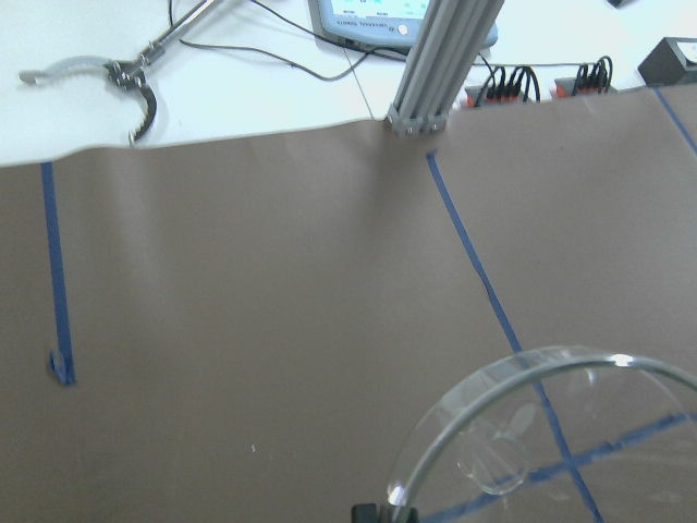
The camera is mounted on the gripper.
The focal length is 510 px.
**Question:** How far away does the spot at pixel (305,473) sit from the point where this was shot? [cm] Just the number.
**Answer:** 32.7

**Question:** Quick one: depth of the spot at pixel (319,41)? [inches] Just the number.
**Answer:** 28.2

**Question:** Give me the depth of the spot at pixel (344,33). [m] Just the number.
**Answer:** 0.692

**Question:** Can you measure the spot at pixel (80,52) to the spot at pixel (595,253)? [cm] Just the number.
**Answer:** 65.0

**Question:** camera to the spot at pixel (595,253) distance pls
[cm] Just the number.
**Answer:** 53.6

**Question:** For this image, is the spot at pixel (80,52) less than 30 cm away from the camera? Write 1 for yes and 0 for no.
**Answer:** 0

